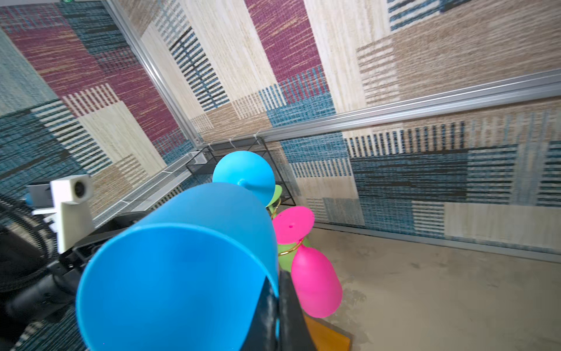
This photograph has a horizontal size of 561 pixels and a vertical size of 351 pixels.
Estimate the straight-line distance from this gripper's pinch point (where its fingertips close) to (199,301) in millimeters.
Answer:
58

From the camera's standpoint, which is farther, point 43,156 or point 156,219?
point 43,156

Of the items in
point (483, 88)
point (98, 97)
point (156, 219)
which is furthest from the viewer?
point (98, 97)

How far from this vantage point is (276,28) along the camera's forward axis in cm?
45.6

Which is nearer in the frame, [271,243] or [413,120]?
[271,243]

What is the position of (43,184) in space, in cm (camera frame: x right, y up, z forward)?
(-27.3, -1.2, 23.1)

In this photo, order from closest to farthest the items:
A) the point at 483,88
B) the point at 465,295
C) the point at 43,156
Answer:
the point at 483,88, the point at 465,295, the point at 43,156

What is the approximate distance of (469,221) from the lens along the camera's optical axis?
499 mm

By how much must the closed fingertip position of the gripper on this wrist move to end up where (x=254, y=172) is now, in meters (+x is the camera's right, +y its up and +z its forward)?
(-0.026, 0.051, 0.136)

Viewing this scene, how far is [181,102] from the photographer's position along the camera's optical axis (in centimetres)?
80.4

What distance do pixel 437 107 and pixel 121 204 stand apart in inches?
35.15

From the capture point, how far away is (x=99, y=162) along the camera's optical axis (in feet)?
2.122

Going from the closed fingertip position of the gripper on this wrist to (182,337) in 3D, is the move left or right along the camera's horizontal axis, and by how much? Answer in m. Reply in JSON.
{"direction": "left", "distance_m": 0.049}

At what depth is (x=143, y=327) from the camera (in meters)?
0.095

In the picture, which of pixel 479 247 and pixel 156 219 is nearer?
pixel 156 219

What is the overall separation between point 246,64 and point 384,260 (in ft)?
2.117

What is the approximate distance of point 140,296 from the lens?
0.333ft

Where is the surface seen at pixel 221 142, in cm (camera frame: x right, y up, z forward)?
(-21.3, 11.1, 75.8)

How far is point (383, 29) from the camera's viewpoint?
1.209 ft

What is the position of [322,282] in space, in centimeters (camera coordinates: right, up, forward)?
(7.4, -16.8, 32.4)

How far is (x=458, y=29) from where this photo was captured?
0.324 metres

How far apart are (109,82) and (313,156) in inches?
28.66

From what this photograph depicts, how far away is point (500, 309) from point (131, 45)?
4.067ft

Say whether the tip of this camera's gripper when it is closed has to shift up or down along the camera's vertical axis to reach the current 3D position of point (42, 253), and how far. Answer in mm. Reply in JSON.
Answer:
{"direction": "down", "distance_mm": 47}

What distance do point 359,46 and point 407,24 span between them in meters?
0.082

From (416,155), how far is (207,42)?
0.632 metres

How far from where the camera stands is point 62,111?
583 mm
